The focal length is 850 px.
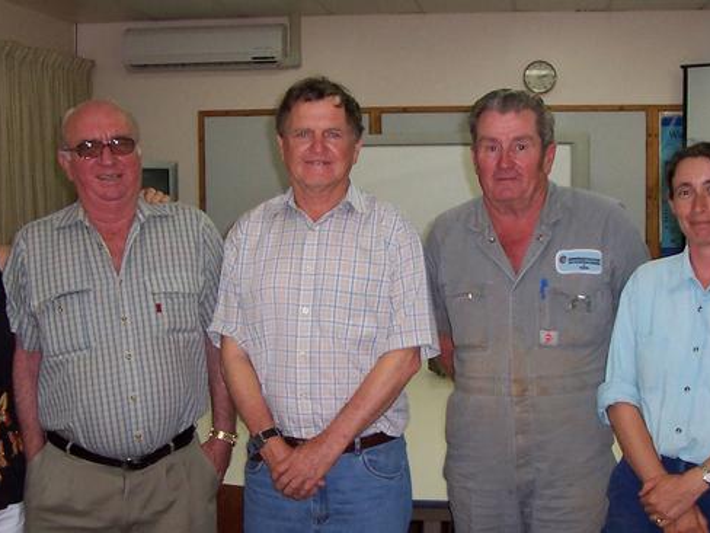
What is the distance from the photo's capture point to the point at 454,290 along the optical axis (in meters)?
2.13

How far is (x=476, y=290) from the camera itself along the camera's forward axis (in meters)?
2.09

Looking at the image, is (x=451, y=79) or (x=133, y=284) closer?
(x=133, y=284)

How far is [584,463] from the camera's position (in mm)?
2034

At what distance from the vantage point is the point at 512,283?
207 centimetres

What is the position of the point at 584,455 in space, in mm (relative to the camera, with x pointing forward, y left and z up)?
(2034, -537, -443)

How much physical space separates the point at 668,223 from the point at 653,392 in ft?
17.2

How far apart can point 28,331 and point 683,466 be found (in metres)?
1.54

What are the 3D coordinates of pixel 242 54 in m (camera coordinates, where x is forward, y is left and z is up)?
(6.87, 0.91, 1.71)

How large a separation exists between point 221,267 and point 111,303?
0.93 feet

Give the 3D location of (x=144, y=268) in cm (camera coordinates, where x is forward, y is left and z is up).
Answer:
(208, 52, -1)

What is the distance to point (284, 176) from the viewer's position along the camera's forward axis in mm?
7078

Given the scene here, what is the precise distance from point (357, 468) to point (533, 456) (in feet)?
1.49

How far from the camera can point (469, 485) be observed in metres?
2.08

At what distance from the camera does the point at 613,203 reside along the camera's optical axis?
2166mm

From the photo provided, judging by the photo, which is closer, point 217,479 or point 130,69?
point 217,479

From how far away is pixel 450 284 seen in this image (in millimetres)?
2135

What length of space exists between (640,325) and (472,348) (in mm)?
392

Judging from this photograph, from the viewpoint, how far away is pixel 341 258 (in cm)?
188

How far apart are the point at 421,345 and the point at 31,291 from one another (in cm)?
95
